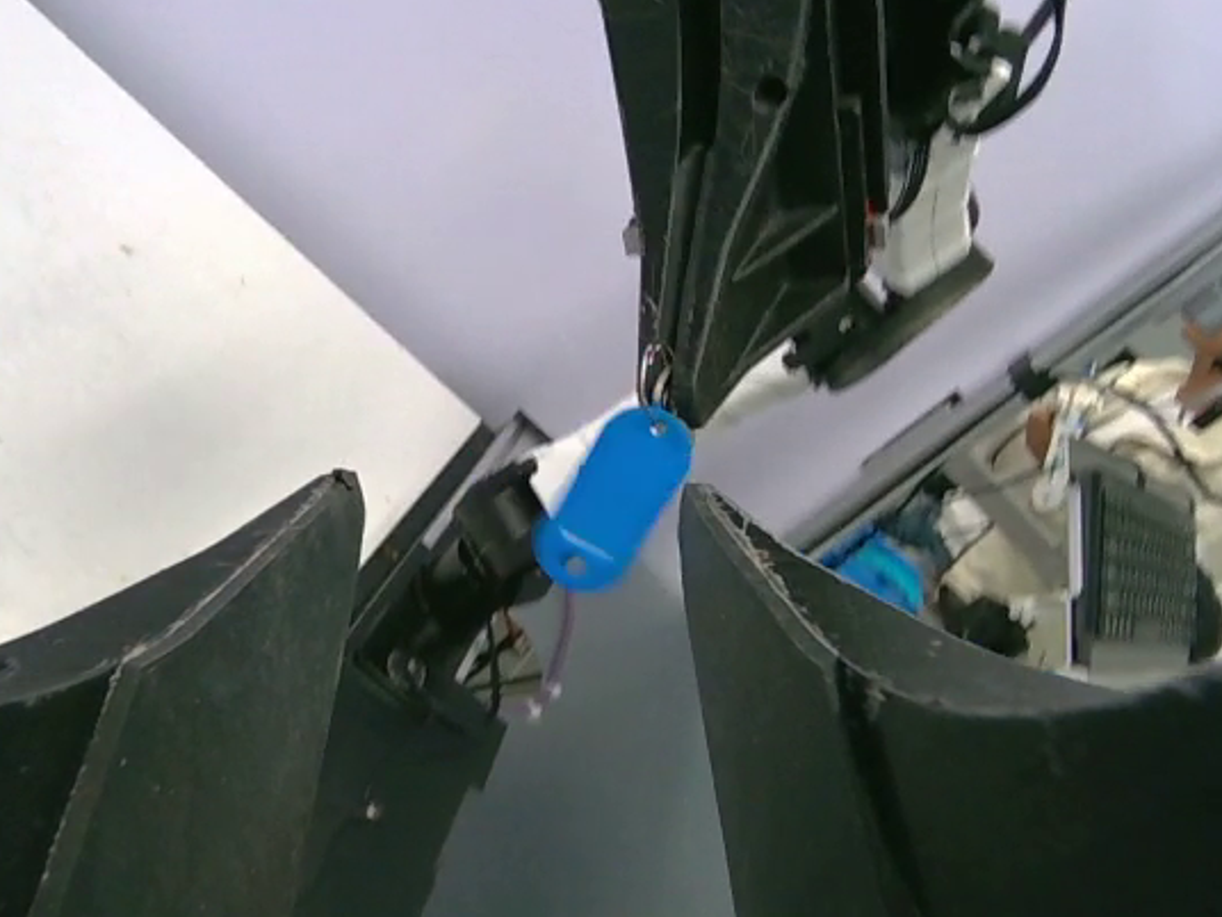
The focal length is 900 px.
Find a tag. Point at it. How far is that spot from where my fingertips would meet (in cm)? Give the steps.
Where the fingertips would meet: pixel (514, 496), depth ≈ 14.9 cm
Tag: pixel (637, 464), depth ≈ 20.3 cm
Forward = object depth - fingertip depth = 20.3 - 14.9 = 5.4 cm
Right of the fingertips ≈ 2.6 cm
Down from the fingertips ≈ -0.1 cm
Distance = √(forward² + right² + down²) = √(5.4² + 2.6² + (-0.1)²) = 6.0 cm
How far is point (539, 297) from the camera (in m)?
0.904
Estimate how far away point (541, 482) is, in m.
0.608
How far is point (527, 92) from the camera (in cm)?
82.7
